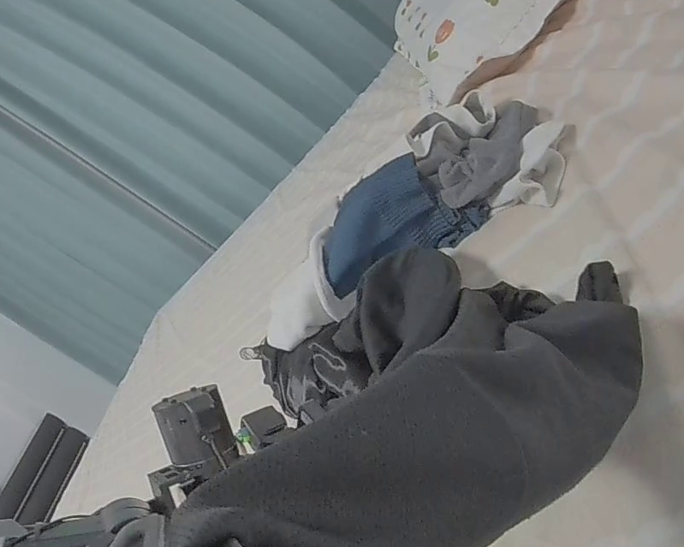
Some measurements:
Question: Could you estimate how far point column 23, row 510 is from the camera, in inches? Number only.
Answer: 79.4

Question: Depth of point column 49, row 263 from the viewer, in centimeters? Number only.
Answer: 220.3

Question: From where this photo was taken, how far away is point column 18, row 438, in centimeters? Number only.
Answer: 240.0

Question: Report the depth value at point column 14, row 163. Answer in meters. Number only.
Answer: 1.783

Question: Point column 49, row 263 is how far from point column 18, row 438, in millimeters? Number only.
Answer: 1384

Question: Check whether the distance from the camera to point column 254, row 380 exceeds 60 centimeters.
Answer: Yep

